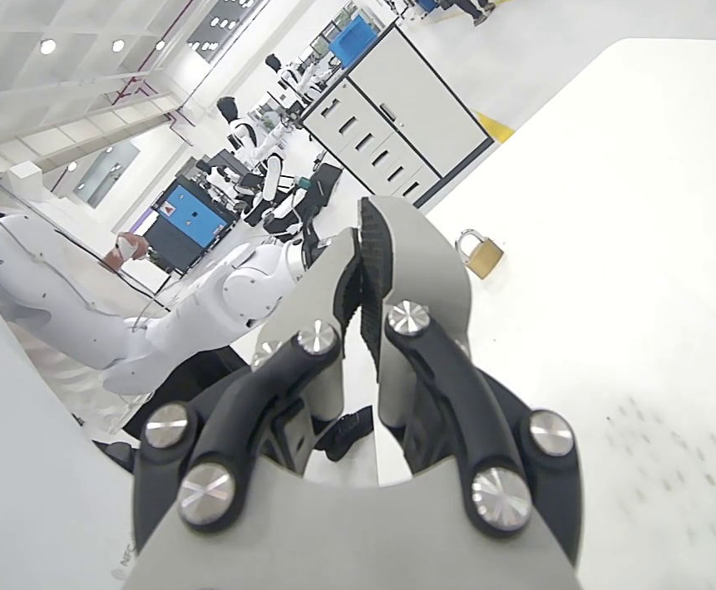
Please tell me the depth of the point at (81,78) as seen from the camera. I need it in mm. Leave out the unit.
5262
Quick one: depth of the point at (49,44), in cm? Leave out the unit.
412.7
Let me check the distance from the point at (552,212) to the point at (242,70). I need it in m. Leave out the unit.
7.069
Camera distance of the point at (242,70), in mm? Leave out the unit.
6107
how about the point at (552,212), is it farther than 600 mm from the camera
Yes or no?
No.
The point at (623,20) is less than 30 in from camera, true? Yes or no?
No.
